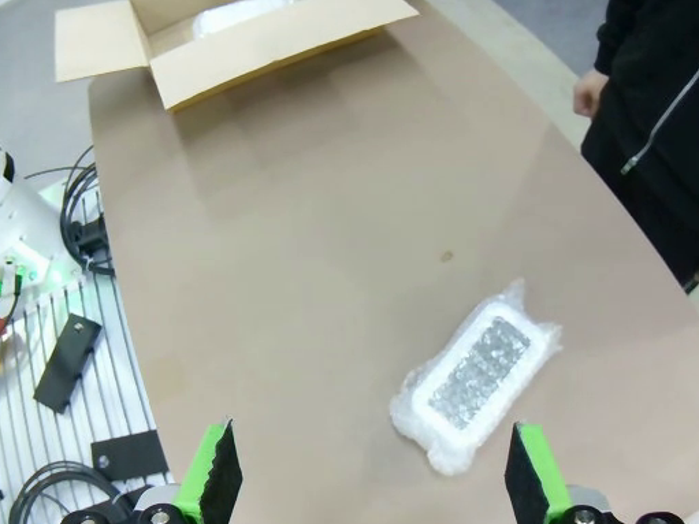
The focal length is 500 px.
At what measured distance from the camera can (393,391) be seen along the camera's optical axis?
0.47m

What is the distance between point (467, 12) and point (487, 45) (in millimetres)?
266

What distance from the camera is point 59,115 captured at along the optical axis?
206.1 centimetres

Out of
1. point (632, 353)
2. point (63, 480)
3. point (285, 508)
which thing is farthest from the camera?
point (63, 480)

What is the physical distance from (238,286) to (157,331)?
0.10m

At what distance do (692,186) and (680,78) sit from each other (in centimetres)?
14.4

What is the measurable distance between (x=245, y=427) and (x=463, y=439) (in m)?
0.21

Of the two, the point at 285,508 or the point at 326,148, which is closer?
the point at 285,508

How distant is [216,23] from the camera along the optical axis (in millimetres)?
691

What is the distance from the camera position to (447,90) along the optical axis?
66.0cm

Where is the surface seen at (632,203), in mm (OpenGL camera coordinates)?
(426, 94, -659)

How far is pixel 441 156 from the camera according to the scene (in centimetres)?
60.4

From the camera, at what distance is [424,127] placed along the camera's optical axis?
0.63 m

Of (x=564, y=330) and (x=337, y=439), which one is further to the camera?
(x=564, y=330)

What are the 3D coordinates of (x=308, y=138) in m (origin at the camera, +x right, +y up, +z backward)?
(-0.053, 0.161, -0.633)

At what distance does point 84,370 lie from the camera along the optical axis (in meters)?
0.66

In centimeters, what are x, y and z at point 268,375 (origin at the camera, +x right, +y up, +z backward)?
(-8.1, -11.4, -48.5)

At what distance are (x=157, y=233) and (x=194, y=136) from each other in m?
0.16

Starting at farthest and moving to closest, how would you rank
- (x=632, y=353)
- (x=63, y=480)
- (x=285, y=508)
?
1. (x=63, y=480)
2. (x=632, y=353)
3. (x=285, y=508)

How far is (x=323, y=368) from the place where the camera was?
0.48 metres

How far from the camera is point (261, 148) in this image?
24.89 inches

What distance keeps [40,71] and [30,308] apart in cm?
232.5

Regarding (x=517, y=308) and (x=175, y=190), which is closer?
(x=517, y=308)
